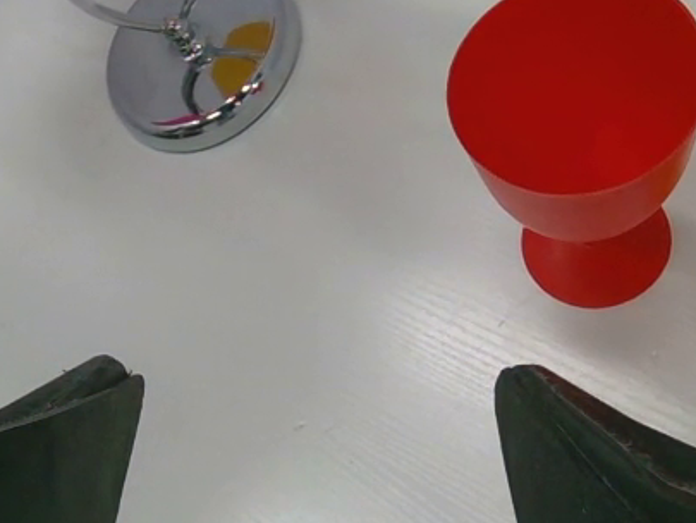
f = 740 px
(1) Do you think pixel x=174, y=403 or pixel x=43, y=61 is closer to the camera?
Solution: Looks like pixel x=174, y=403.
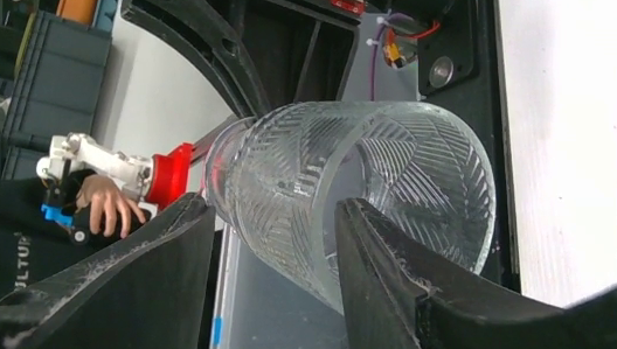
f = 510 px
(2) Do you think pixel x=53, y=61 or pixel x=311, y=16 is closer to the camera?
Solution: Looks like pixel x=311, y=16.
